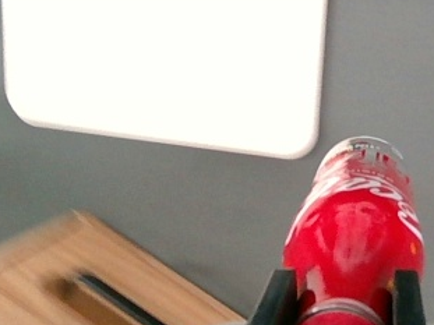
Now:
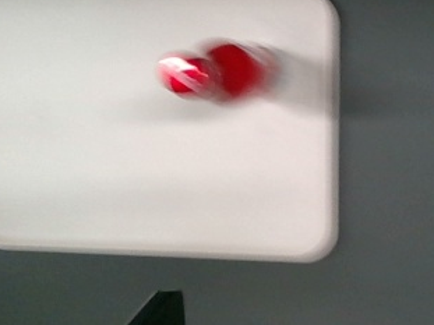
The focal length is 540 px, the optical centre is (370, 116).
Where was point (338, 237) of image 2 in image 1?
[317, 141]
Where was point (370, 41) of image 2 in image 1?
out of view
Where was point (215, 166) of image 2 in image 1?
[217, 70]
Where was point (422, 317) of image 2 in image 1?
hidden
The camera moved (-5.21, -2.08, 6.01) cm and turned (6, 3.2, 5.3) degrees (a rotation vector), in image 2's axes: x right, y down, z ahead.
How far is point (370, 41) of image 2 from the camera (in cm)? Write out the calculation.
Same point in image 1: out of view, so can't triangulate
Estimated depth ≈ 51.0 cm
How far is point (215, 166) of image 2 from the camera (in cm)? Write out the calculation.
Same point in image 1: (217, 70)
Lens distortion: small
Corrected for the turn = (217, 70) rotated by (-6, -3.2, -5.3) degrees = (183, 142)
Disparity in x = 183 - 215 = -32 px
Pixels from centre = 183 - 370 = -187 px
Depth = (focal length × move right - pixels from centre × move ahead) / disparity = (540 × (-5.21) - (-187) × 6.01) / (-32) = (-2813.4 - (-1123.87)) / (-32) = -1689.53 / (-32) = 52.8 cm
